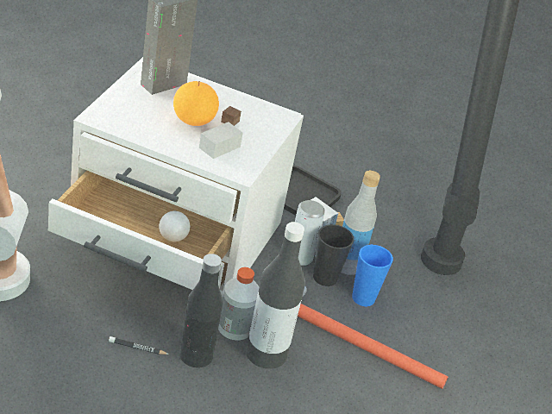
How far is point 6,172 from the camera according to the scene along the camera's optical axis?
7.129ft

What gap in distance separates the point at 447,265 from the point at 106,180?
2.314 feet

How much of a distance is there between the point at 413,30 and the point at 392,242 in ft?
3.119

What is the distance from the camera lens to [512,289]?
214.7 cm

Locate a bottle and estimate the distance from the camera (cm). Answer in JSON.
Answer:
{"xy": [203, 316], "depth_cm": 176.3}

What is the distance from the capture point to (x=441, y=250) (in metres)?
2.130

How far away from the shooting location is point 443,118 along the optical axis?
2.612 meters

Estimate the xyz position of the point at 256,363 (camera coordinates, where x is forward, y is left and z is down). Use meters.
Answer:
(1.867, 0.035, 0.280)

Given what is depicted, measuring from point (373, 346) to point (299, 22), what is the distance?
48.18 inches

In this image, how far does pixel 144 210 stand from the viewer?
198.9 cm

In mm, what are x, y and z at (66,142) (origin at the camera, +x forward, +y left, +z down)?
(2286, 458, -141)

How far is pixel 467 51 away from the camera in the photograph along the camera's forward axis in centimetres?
290.3

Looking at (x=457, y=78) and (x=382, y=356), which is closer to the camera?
(x=382, y=356)

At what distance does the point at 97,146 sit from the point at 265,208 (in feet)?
1.122

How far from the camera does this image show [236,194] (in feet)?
6.069

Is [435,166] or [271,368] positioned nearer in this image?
[271,368]

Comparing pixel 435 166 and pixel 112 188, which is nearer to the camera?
pixel 112 188

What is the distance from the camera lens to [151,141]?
1878 mm
